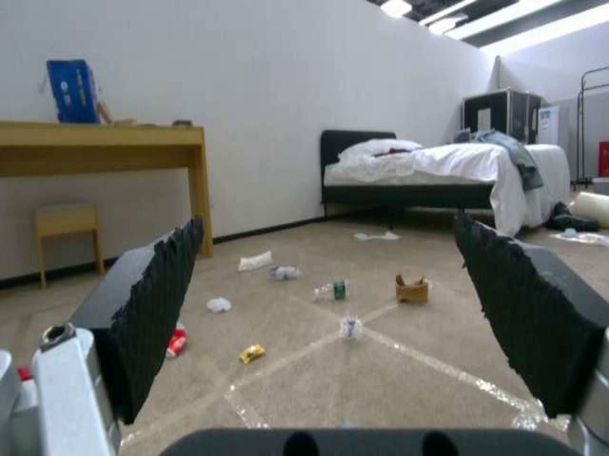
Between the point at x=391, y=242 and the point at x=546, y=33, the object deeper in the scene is the point at x=546, y=33.
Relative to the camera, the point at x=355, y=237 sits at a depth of 2.82 metres.
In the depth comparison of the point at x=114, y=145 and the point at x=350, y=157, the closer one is the point at x=114, y=145.
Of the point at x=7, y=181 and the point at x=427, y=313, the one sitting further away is the point at x=7, y=181.
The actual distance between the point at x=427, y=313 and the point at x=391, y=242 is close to 1.24 metres.
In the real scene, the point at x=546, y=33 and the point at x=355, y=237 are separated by 5.70 metres, point to point.
